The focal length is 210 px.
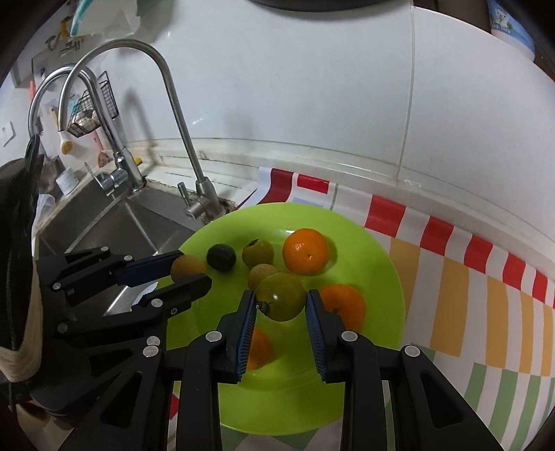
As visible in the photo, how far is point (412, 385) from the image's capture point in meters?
0.046

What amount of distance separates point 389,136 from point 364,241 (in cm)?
11.5

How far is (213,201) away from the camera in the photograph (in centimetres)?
26.8

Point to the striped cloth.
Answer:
(486,298)

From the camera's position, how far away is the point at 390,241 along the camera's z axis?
211 mm

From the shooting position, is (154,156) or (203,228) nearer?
(203,228)

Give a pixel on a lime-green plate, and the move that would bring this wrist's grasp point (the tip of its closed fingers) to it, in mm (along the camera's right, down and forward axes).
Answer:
(368, 250), offset (79, -26, 55)

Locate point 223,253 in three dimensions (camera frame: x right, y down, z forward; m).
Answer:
(-0.052, 0.013, 0.188)

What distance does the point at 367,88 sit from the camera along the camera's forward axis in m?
0.160

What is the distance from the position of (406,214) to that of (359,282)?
0.353 feet

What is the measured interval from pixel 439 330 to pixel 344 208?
0.565 feet

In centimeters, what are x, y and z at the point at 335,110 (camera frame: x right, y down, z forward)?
(5.9, -13.9, 19.6)

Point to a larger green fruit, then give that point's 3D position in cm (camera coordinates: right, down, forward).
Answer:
(281, 297), at (0.0, 3.0, 10.8)

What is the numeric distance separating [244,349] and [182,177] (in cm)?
37.0

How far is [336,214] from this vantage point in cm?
21.4

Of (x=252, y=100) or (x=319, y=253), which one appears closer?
(x=319, y=253)

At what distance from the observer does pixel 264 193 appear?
0.287 meters

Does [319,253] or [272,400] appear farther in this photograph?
[319,253]

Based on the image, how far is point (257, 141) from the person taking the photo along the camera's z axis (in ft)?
0.920

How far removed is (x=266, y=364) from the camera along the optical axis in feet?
0.460
